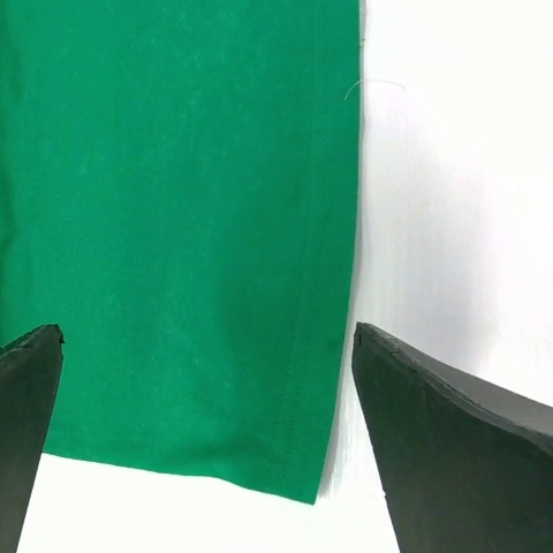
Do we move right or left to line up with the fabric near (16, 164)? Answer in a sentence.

With the gripper as reference, the fabric near (16, 164) sits to the left.

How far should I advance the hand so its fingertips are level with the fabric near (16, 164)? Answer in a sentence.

Ignoring sideways offset, the fabric near (16, 164) is ahead of the fingertips along the tool axis by 126 mm.

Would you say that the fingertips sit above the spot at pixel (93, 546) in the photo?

Yes.

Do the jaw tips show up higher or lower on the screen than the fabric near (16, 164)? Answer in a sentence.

The jaw tips are lower in the picture.

